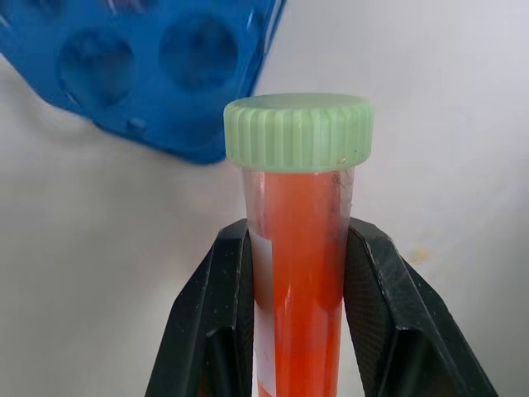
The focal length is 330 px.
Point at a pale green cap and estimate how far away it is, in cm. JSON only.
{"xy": [285, 132], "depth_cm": 6.3}
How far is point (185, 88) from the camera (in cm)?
11.9
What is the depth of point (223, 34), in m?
0.119
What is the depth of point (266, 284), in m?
0.080
